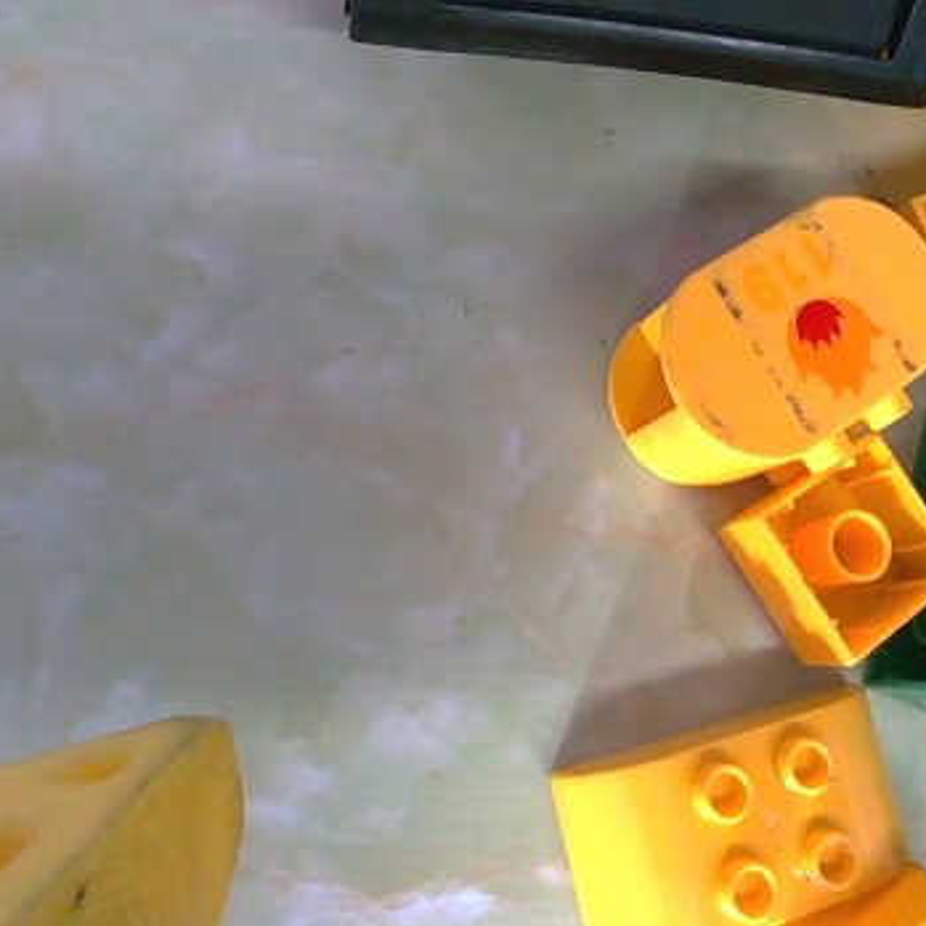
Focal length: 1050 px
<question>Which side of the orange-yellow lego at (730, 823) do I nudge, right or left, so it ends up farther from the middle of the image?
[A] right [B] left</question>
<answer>B</answer>
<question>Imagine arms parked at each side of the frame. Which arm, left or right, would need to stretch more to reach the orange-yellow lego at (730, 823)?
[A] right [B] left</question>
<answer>B</answer>
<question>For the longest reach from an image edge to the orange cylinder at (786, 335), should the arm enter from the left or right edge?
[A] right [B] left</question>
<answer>B</answer>
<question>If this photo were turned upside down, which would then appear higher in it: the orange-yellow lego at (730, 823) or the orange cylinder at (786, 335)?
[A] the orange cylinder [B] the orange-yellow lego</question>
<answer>B</answer>
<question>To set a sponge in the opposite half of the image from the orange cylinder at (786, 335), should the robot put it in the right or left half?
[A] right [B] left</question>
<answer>B</answer>
